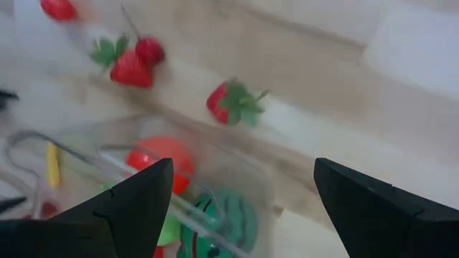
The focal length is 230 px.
Operator: Which is the closer one to the gripper tips, the shiny red ball-shaped fruit at (148,47) or the strawberry at (233,107)? Answer in a sentence.
Robot: The strawberry, it's closer.
